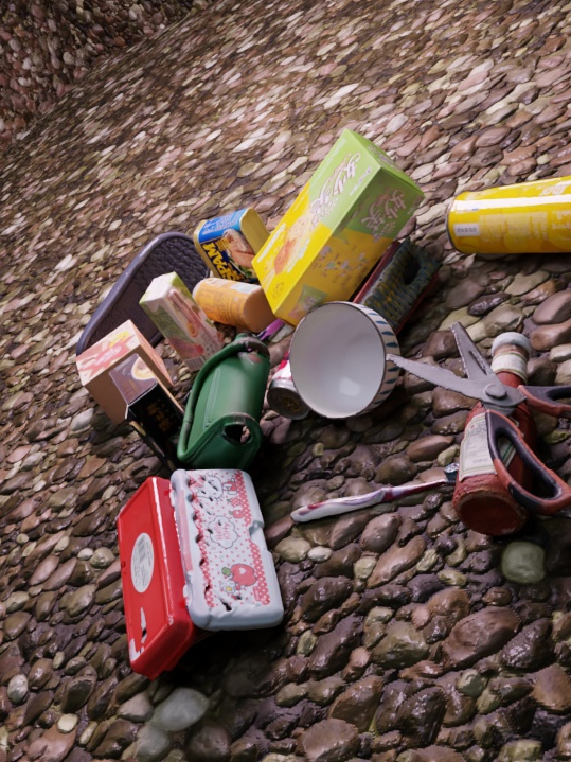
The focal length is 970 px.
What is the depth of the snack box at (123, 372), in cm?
128.7
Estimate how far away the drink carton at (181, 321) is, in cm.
123.7
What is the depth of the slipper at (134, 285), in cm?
140.6
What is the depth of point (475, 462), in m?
0.775
